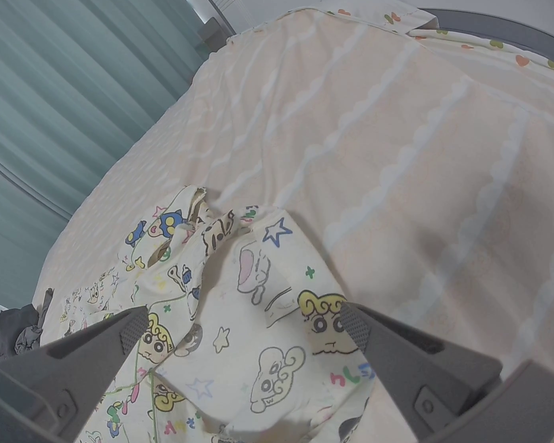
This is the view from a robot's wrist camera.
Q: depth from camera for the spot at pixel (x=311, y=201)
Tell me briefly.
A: Roughly 18.9 cm.
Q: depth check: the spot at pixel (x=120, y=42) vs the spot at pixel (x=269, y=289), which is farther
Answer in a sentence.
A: I'd go with the spot at pixel (x=120, y=42).
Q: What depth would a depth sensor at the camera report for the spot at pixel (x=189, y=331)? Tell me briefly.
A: Depth: 16.7 cm.
